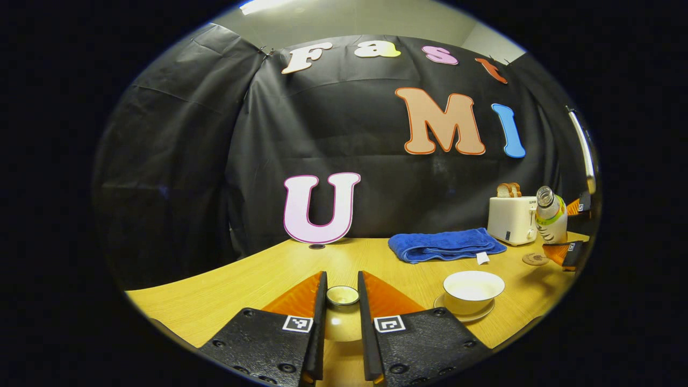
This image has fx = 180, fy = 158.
The distance from the camera to the folded blue towel at 443,244 comes out to 41 centimetres.
From where the picture was taken, the wooden table at 226,290 is about 19 centimetres away.
Seen from the camera, the surface at 386,289 lies at a depth of 10 centimetres.
The estimated depth of the surface at 401,252 from the camera is 40 centimetres.
When the surface at 400,305 and the surface at 454,129 are compared by camera distance, the farther is the surface at 454,129.
Looking at the surface at 273,283 and the surface at 343,124, the one further back is the surface at 343,124.
